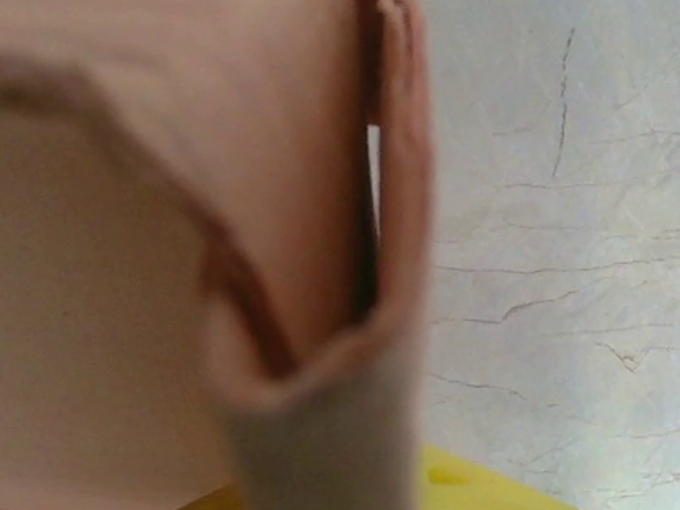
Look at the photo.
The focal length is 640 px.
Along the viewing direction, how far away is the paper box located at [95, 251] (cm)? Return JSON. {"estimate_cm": 14.4}
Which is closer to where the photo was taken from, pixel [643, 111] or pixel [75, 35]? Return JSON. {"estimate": "pixel [75, 35]"}
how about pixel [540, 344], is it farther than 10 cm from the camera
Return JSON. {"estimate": true}
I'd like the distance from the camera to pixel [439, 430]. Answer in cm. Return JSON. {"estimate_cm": 19.8}
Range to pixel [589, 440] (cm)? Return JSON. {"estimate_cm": 21.7}
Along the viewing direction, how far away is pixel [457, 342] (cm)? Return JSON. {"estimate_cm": 19.5}
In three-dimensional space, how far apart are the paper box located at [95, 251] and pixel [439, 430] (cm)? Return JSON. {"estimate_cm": 11.5}
